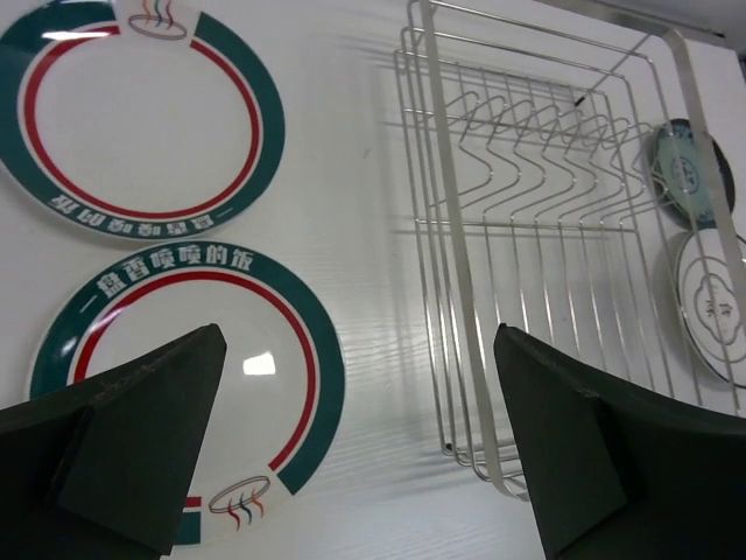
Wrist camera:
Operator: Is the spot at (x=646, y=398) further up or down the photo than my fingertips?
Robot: down
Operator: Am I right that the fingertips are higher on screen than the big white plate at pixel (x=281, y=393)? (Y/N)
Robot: Y
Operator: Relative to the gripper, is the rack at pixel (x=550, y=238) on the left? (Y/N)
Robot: N
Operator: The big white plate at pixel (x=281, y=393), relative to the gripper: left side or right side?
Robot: left
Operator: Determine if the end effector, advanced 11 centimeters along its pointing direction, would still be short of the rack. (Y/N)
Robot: Y
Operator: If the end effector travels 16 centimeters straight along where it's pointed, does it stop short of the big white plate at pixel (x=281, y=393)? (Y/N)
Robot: N
